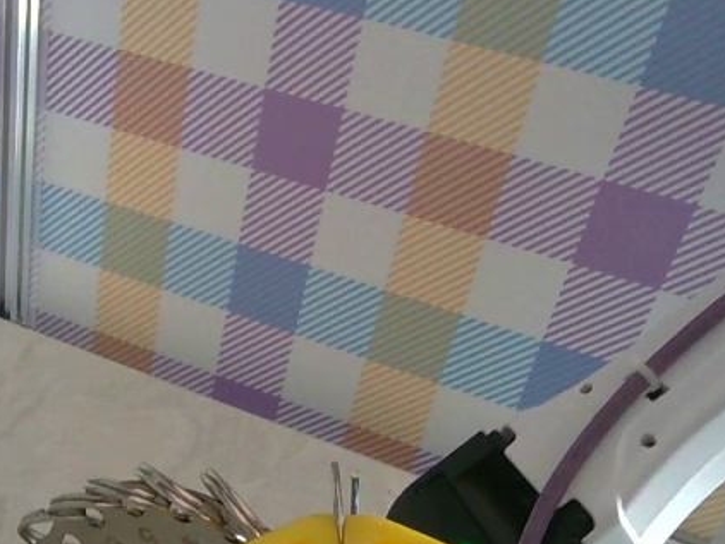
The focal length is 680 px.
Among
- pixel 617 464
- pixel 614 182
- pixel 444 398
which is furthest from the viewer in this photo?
pixel 444 398

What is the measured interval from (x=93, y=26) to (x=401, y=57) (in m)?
0.345

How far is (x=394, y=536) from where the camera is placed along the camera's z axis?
82mm

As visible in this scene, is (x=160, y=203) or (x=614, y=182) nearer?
(x=614, y=182)

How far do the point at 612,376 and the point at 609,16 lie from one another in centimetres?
44.2

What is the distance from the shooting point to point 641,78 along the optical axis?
62.0 centimetres

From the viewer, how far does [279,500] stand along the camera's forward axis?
62.9 centimetres

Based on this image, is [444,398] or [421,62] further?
[444,398]

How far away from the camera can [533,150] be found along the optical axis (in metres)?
0.661

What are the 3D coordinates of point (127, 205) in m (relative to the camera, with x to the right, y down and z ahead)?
(-0.278, -0.079, 0.794)

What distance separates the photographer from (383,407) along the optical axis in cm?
78.5

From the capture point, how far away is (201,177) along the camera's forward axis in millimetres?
759

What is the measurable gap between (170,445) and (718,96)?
1.989 feet

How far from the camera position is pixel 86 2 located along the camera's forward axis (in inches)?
28.77

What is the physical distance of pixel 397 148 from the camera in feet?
2.277

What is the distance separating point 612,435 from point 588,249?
44.2 centimetres

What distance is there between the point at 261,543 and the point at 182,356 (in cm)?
79.1

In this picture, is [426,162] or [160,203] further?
[160,203]

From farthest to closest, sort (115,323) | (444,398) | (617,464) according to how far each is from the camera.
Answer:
(115,323), (444,398), (617,464)

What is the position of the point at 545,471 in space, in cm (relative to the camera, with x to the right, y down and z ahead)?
(7.2, 7.8, 26.4)

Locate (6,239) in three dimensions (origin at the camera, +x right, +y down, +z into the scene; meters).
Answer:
(-0.444, -0.041, 0.822)

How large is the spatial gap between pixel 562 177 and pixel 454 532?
1.541 ft

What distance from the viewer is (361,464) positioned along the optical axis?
27.98 inches
